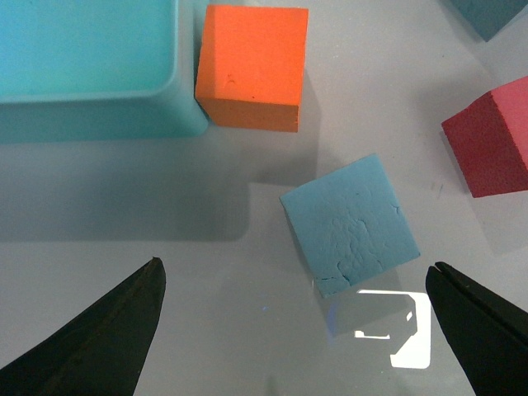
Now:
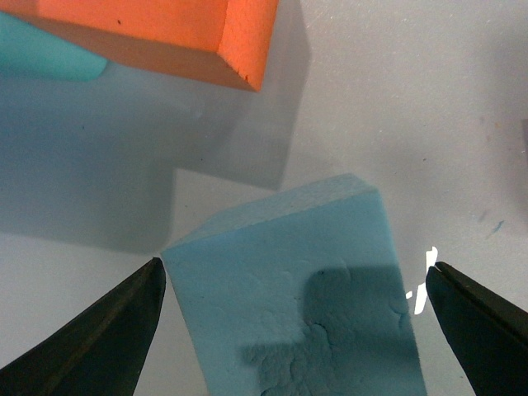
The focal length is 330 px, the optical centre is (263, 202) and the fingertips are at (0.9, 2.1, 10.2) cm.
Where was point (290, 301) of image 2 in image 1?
[345, 210]
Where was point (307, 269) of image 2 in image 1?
[351, 193]
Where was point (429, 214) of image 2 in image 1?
[403, 187]
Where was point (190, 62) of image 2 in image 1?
[274, 115]
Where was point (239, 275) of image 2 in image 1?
[319, 202]
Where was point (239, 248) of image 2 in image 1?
[317, 189]
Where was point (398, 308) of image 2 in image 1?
[395, 205]
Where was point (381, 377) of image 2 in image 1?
[394, 241]
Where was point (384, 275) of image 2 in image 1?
[385, 190]
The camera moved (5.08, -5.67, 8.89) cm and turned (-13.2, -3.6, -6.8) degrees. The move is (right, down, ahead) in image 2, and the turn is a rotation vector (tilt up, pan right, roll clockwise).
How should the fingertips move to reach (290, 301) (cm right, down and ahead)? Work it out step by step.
In image 1: (345, 210)
Lens distortion: small
With the camera's turn undone = (345, 210) rotated by (13.2, 3.6, 6.8) degrees = (372, 144)
Shift in y = 144 − 301 = -157 px
Pixels from centre = 144 − 202 = -58 px
Depth = (focal length × move down − pixels from centre × move ahead) ÷ shift = (330 × (-5.67) − (-58) × 8.89) ÷ (-157) = (-1871.1 − (-515.62)) ÷ (-157) = -1355.48 ÷ (-157) = 8.6 cm
Right of the camera = (x − centre x) × depth ÷ focal length = (290 − 263) × 8.6 ÷ 330 = 0.7 cm
Down from the camera = (y − centre y) × depth ÷ focal length = (301 − 202) × 8.6 ÷ 330 = 2.6 cm
Offset = (right, down, depth) − fingertips = (0.7, 2.6, 8.6) − (0.9, 2.1, 10.2) = (-0.2, 0.5, -1.6) cm
Would the fingertips close on that exact spot? yes
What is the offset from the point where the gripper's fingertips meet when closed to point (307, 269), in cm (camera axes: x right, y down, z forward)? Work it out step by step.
In image 1: (351, 193)
Lens distortion: small
With the camera's turn undone = (351, 193) rotated by (13.2, 3.6, 6.8) degrees = (382, 127)
Shift in y = 127 − 269 = -142 px
Pixels from centre = 127 − 202 = -75 px
Depth = (focal length × move down − pixels from centre × move ahead) ÷ shift = (330 × (-5.67) − (-75) × 8.89) ÷ (-142) = (-1871.1 − (-666.75)) ÷ (-142) = -1204.35 ÷ (-142) = 8.5 cm
Right of the camera = (x − centre x) × depth ÷ focal length = (307 − 263) × 8.5 ÷ 330 = 1.1 cm
Down from the camera = (y − centre y) × depth ÷ focal length = (269 − 202) × 8.5 ÷ 330 = 1.7 cm
Offset = (right, down, depth) − fingertips = (1.1, 1.7, 8.5) − (0.9, 2.1, 10.2) = (0.2, -0.4, -1.7) cm
Would the fingertips close on that exact spot? maybe
